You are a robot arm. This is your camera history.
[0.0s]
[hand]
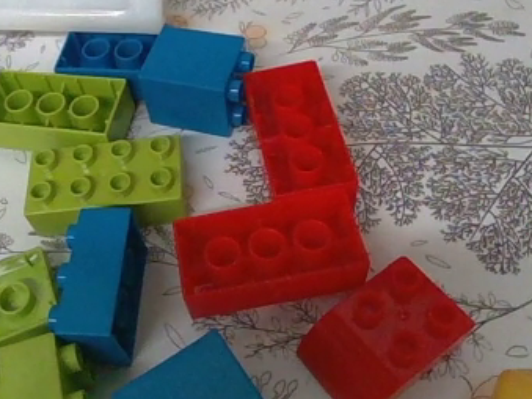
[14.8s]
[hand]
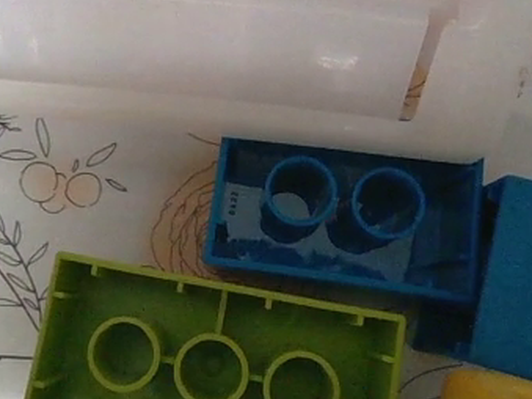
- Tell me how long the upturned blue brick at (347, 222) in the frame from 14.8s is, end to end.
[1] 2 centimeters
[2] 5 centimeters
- 2
